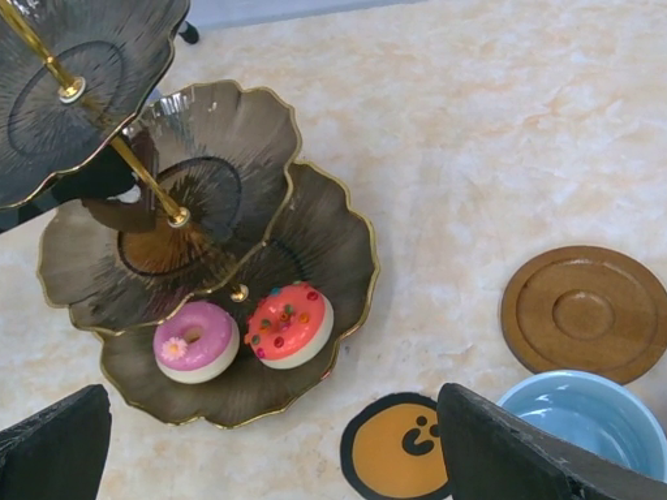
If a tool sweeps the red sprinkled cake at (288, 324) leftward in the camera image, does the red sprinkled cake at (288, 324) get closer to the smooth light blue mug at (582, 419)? no
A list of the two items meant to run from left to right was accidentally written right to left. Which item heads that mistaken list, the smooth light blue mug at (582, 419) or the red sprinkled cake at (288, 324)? the smooth light blue mug
